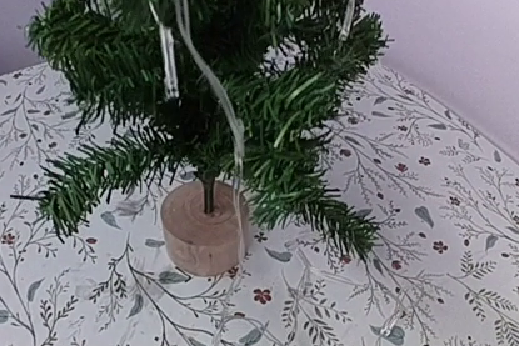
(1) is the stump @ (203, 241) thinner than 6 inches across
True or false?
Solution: True
